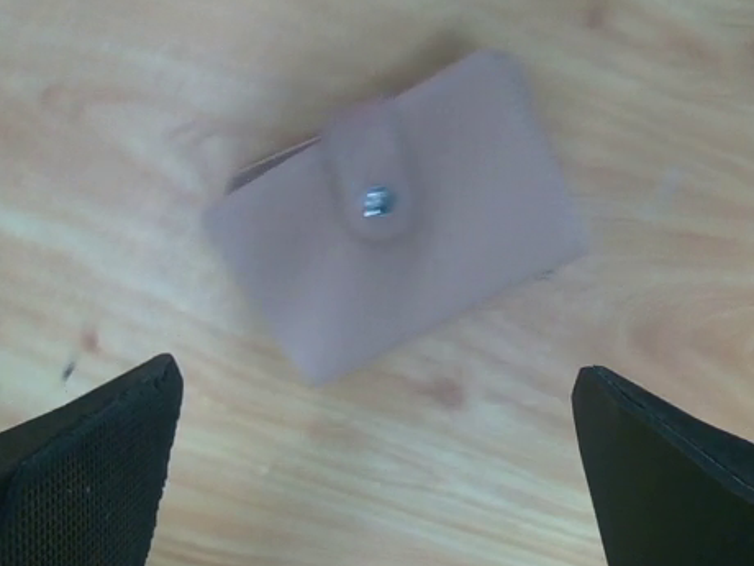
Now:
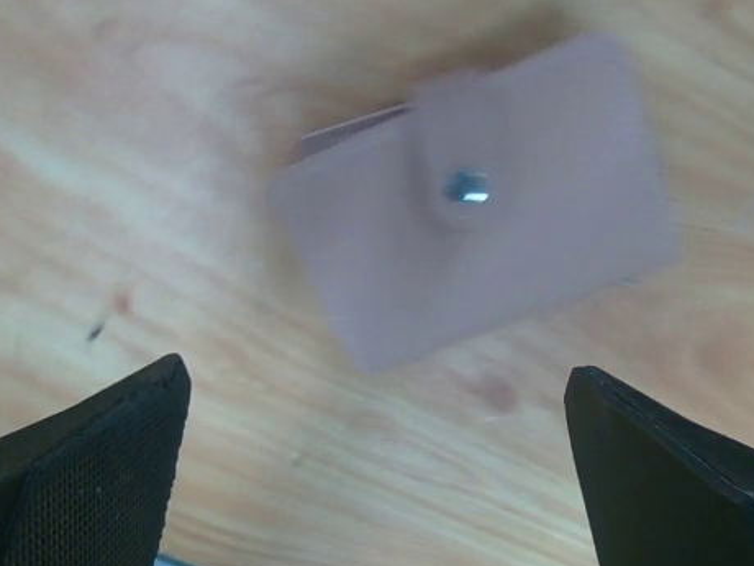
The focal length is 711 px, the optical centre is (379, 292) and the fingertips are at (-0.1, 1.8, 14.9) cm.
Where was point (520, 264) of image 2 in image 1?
[444, 268]
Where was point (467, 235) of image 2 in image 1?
[388, 245]
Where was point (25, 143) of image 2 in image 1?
out of view
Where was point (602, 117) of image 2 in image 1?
[500, 126]
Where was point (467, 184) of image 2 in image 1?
[380, 198]
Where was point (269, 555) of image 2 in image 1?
out of view
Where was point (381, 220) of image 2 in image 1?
[309, 240]
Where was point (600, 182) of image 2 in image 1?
[505, 185]
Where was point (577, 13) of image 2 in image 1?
[474, 37]
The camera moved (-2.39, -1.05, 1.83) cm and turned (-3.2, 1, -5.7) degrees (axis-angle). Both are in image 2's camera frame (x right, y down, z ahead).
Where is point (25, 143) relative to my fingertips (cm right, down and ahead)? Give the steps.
In image 1: out of view, so can't triangulate
Depth by eye ≈ 21.8 cm
Right of the camera = (x - centre x) * depth / focal length = (25 - 379) * 21.8 / 711 = -10.9 cm
Down from the camera = (y - centre y) * depth / focal length = (143 - 292) * 21.8 / 711 = -4.6 cm
Offset = (right, down, depth) - fingertips = (-10.9, -4.6, 21.8) - (-0.1, 1.8, 14.9) = (-10.8, -6.4, 6.9) cm
Between the fingers? no
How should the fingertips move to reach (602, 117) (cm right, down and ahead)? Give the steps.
In image 1: (500, 126)
Lens distortion: small
With the camera's turn undone = (500, 126) rotated by (3.2, -1, 5.7) degrees = (507, 97)
Shift in x = 507 - 602 = -95 px
Pixels from centre = 507 - 379 = 128 px
Depth = (focal length * move right - pixels from centre * move ahead) / shift = (711 * (-2.39) - 128 * 1.83) / (-95) = (-1699.29 - 234.24) / (-95) = -1933.53 / (-95) = 20.4 cm
Right of the camera = (x - centre x) * depth / focal length = (602 - 379) * 20.4 / 711 = 6.4 cm
Down from the camera = (y - centre y) * depth / focal length = (117 - 292) * 20.4 / 711 = -5.0 cm
Offset = (right, down, depth) - fingertips = (6.4, -5.0, 20.4) - (-0.1, 1.8, 14.9) = (6.5, -6.8, 5.5) cm
Between the fingers? no
